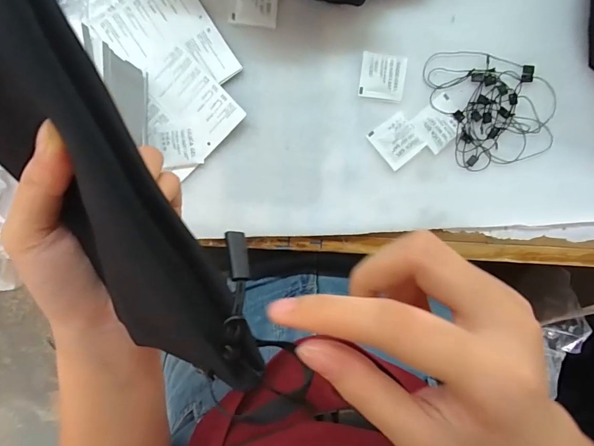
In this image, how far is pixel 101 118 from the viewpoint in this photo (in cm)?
14.0

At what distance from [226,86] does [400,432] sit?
0.30m

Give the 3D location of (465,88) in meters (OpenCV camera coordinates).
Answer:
(0.157, -0.126, 0.328)

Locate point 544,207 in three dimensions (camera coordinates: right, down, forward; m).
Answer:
(0.238, -0.016, 0.333)

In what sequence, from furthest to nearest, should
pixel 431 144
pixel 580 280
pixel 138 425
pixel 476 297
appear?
pixel 580 280, pixel 431 144, pixel 138 425, pixel 476 297

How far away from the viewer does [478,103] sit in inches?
12.88

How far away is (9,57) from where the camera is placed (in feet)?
0.46

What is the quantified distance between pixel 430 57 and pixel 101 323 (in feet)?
1.09

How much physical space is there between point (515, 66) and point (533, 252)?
17.9 centimetres

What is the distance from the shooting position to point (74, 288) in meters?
0.19

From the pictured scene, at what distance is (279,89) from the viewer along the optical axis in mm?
336

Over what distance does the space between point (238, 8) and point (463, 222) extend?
0.28m

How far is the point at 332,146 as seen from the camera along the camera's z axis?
1.107 feet

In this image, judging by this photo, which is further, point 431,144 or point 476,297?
point 431,144

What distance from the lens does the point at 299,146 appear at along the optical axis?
1.108ft

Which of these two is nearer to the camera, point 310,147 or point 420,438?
point 420,438

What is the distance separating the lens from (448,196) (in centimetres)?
33.7

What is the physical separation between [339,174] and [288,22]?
5.64 inches

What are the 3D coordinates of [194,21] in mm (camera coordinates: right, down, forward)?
(-90, -179, 333)

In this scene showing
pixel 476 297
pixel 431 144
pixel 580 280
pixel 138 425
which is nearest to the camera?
pixel 476 297

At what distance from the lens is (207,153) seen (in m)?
0.34

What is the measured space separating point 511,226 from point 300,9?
0.28m

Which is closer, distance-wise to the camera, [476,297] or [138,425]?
[476,297]
